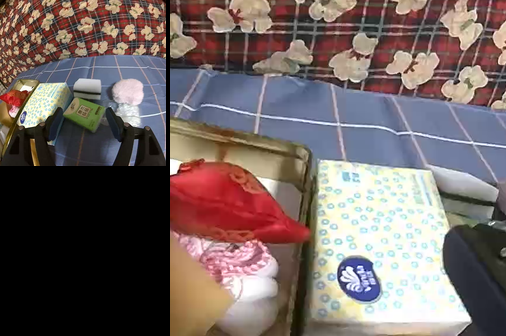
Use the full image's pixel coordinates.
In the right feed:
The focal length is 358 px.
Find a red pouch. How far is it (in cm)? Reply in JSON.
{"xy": [222, 202], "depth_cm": 16.5}
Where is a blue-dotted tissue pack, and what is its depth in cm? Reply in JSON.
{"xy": [379, 254], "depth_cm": 18.7}
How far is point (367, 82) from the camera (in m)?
0.494
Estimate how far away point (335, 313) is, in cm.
15.8
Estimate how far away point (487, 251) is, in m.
0.087
